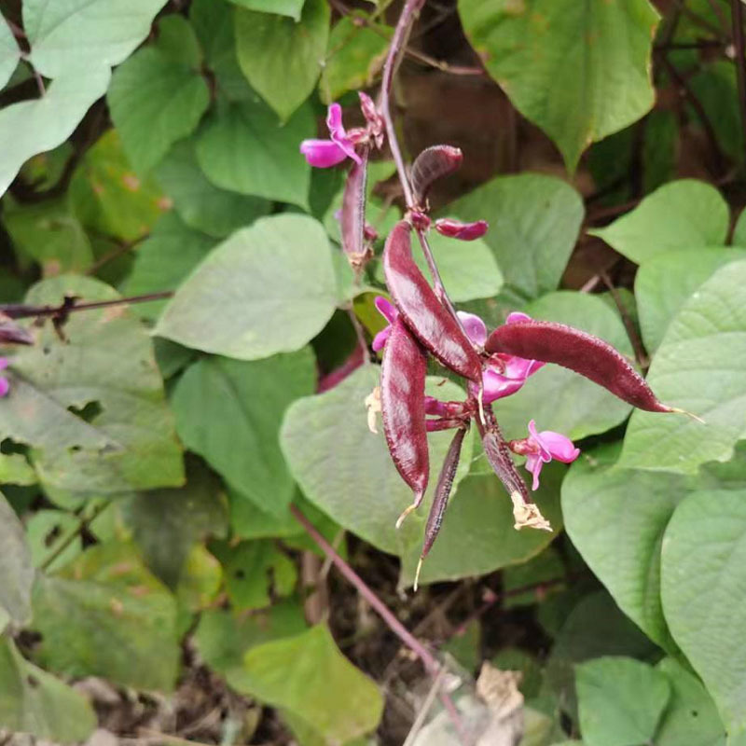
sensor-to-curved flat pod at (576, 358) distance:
445 millimetres
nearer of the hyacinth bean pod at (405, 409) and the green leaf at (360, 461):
the hyacinth bean pod
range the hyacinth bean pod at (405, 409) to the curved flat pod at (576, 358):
64 millimetres
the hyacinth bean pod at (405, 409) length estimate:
65 millimetres
